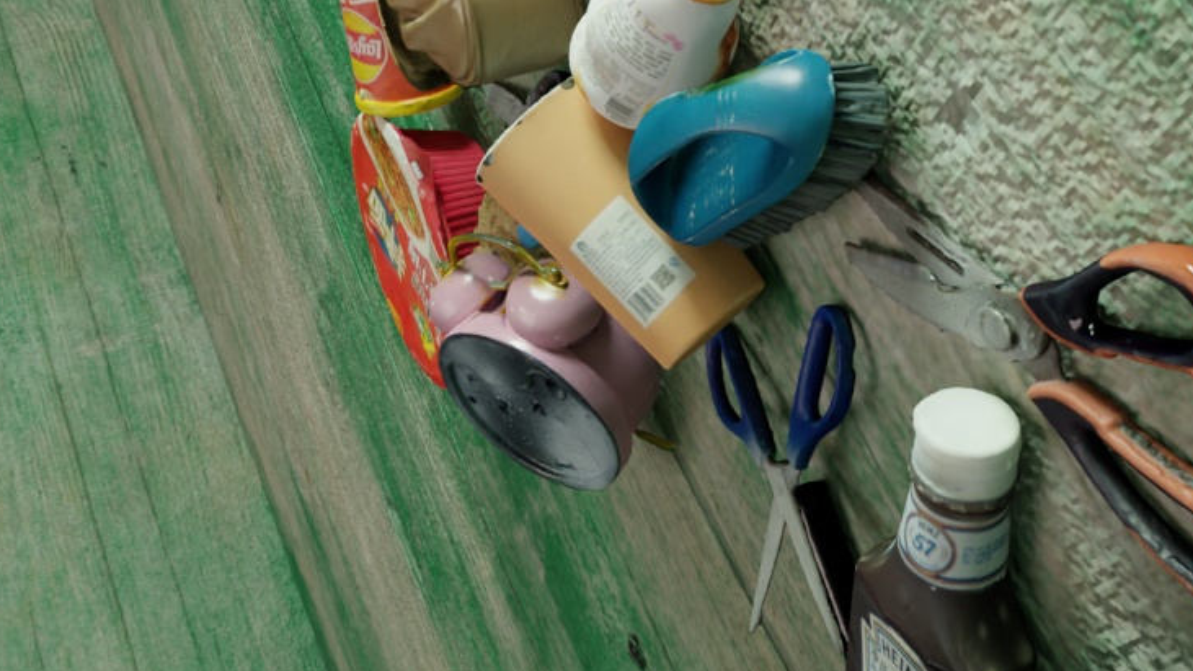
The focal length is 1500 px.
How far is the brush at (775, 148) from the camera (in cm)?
57.4
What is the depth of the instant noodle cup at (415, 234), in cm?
99.6
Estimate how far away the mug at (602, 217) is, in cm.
66.8
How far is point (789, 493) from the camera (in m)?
0.644
